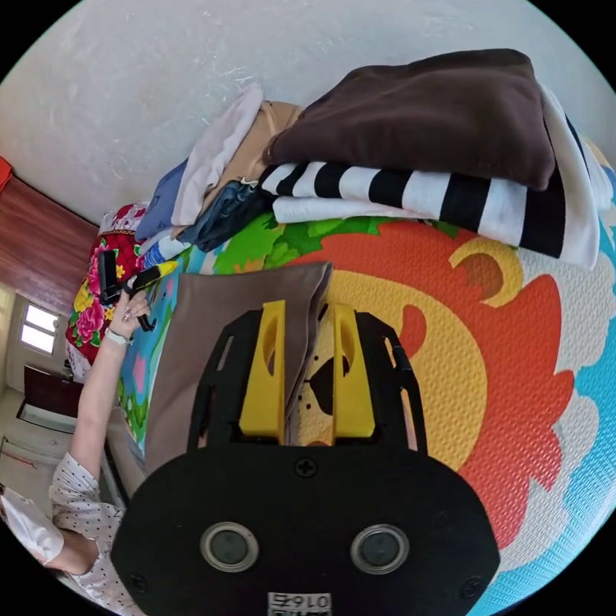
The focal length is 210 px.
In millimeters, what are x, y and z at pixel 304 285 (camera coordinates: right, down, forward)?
(-5, -32, 292)

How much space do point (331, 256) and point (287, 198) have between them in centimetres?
12.4

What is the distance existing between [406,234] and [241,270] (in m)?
0.33

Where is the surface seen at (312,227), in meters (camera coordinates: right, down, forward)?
(0.009, -0.141, 0.354)

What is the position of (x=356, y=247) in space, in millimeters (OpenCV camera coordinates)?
(70, -85, 286)

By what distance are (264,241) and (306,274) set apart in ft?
0.57

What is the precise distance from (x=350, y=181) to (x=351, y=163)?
0.090 feet

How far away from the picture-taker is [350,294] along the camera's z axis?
0.27m

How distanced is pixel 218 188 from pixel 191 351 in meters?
0.35

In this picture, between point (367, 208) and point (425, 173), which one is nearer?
point (425, 173)

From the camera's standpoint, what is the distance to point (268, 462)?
0.151 ft

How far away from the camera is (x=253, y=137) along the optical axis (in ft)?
1.22

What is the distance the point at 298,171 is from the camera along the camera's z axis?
0.29 meters

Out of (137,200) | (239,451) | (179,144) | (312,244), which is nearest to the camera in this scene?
(239,451)

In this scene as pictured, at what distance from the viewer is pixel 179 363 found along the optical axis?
433 mm

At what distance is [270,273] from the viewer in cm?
34.4

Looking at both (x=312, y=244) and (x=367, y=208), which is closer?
(x=367, y=208)

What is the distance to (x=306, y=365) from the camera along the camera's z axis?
25.2 centimetres

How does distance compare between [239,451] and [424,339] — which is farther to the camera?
[424,339]

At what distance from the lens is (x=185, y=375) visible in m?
0.40

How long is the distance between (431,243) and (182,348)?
0.53 metres

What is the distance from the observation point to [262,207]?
16.13 inches

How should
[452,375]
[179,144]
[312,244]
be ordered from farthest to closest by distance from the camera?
[179,144]
[312,244]
[452,375]
